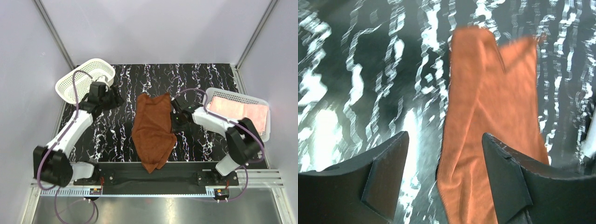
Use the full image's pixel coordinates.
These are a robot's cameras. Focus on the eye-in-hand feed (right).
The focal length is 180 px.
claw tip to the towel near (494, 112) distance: 9 in.
